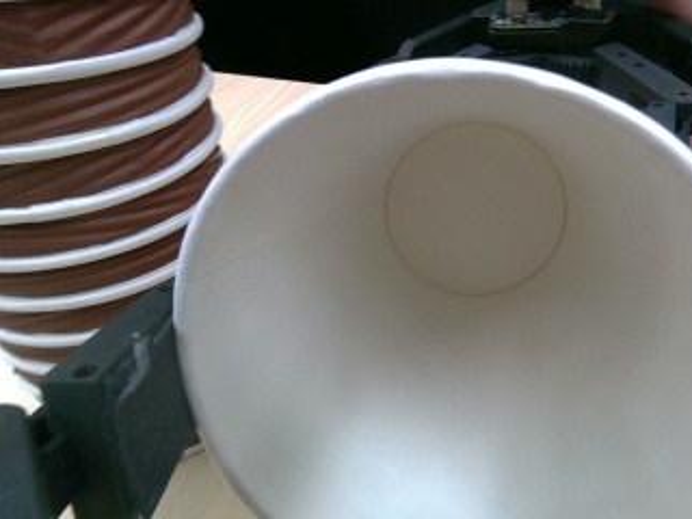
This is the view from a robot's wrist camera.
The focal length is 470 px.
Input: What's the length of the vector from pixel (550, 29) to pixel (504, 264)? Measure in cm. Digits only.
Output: 12.3
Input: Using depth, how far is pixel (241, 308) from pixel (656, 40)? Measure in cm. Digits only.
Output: 18.0
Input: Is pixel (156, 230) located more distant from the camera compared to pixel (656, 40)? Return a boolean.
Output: False
